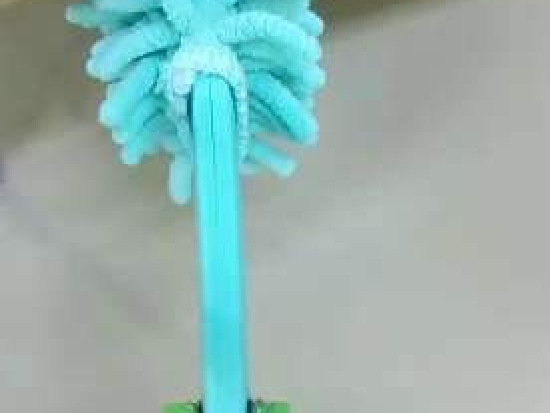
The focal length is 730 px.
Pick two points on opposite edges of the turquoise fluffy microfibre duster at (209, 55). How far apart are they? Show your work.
Actual size ~ 5.6 cm
Opposite edges: (108, 83), (322, 26)
Size in the image = sqrt((322 - 108)**2 + (83 - 26)**2) = 221 px
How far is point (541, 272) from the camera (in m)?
0.323
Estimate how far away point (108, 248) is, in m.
0.310
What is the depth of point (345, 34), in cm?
33.1
